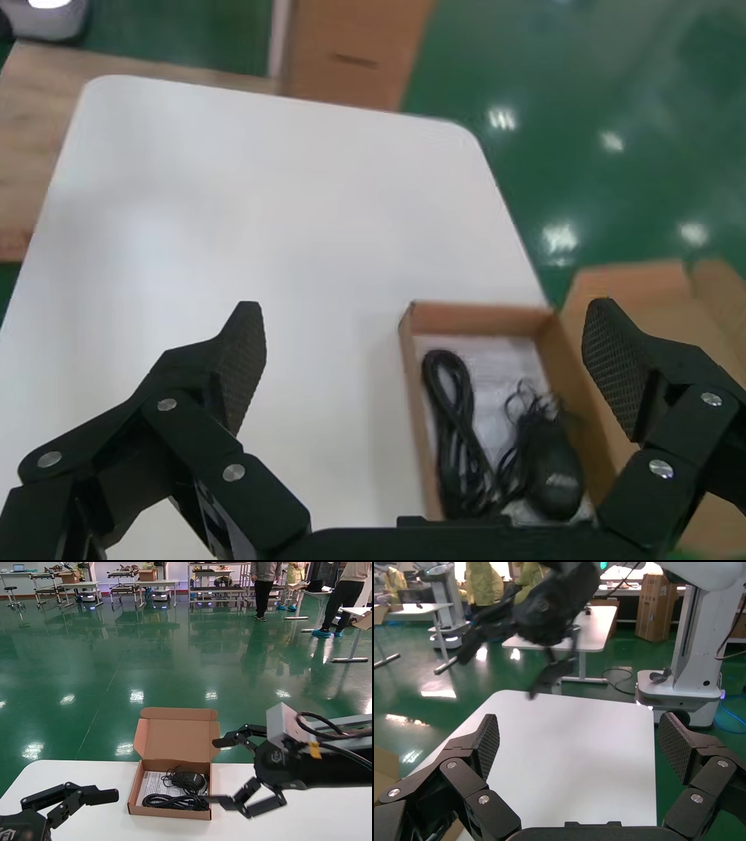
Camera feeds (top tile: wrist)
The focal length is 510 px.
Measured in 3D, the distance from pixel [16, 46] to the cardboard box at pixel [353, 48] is 1114 mm.
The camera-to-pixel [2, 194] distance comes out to 1199 mm.
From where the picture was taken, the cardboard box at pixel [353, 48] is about 1106 mm away.
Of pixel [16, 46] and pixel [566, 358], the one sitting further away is pixel [16, 46].
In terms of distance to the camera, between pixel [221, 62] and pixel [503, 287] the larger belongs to pixel [221, 62].
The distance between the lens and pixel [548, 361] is 525 mm.
